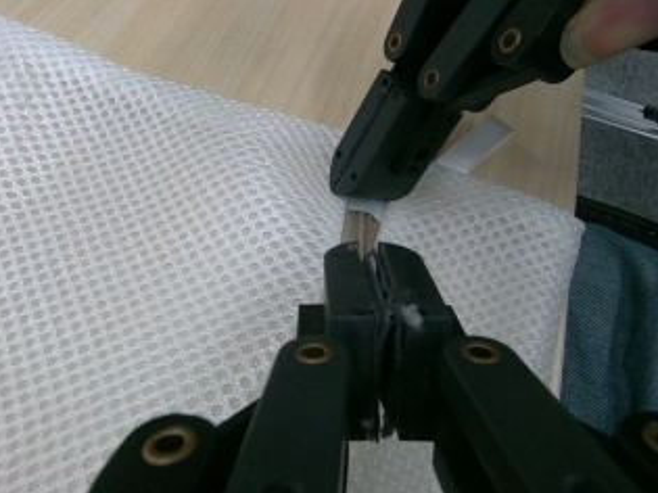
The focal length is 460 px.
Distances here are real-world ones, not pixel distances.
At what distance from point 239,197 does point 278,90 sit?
0.183 feet

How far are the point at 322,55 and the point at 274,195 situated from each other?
0.256ft

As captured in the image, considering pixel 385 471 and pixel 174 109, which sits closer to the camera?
pixel 385 471

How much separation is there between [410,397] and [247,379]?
6.2 centimetres

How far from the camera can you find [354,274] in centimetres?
8.9

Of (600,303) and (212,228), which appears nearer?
(212,228)

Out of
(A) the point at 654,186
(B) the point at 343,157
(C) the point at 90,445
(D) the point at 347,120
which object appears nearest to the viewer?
(C) the point at 90,445

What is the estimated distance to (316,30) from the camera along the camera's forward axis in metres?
0.199

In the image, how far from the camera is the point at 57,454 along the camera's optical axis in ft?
0.371

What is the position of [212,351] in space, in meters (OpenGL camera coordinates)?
(-0.033, -0.030, -0.127)

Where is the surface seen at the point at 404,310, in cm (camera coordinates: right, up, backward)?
(1.3, -1.1, -7.6)

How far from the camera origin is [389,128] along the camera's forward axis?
12.7cm

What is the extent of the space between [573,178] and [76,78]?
0.190 metres

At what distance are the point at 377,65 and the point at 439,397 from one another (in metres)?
0.158

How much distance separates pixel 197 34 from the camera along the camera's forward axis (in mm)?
190

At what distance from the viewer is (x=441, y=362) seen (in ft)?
0.231

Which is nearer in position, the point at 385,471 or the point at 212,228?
the point at 385,471

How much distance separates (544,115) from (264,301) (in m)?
0.140

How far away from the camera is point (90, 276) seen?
13.7cm

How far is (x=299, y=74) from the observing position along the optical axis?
0.612 ft

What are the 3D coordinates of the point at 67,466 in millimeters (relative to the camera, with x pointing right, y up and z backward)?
(-65, -55, -112)

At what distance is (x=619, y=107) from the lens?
1.183 metres

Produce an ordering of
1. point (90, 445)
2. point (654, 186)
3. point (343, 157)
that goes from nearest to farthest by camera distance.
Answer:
point (90, 445), point (343, 157), point (654, 186)
